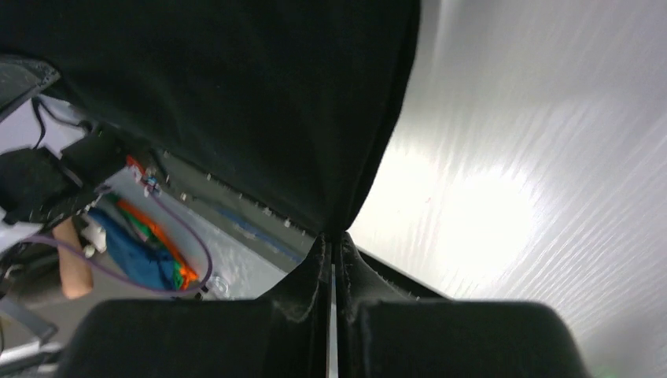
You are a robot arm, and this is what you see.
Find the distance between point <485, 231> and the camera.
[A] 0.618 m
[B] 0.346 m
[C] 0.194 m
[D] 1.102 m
[C]
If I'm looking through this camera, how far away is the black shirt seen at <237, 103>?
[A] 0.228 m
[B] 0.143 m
[A]
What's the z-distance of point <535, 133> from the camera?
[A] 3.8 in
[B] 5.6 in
[B]
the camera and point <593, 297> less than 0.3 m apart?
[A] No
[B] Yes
[B]
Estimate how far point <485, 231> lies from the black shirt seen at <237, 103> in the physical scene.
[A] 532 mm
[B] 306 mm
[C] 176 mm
[C]
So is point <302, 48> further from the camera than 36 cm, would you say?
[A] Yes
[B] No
[B]
